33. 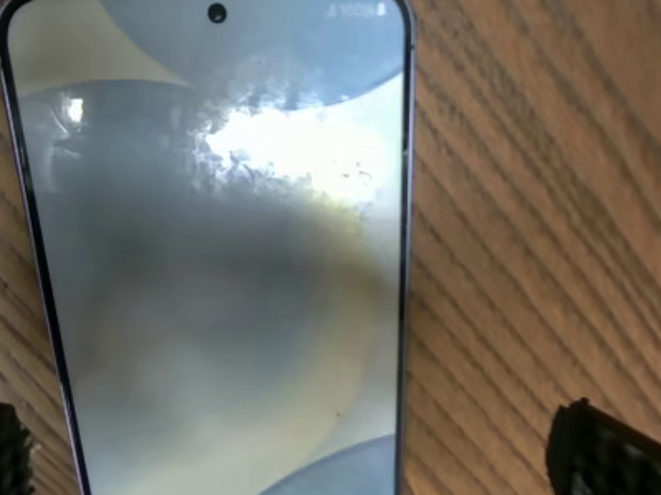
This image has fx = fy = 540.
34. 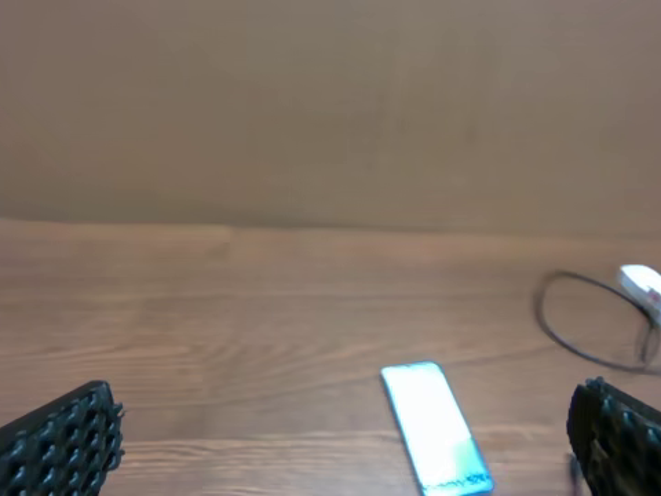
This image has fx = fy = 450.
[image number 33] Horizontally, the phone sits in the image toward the left.
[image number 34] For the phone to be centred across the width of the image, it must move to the left.
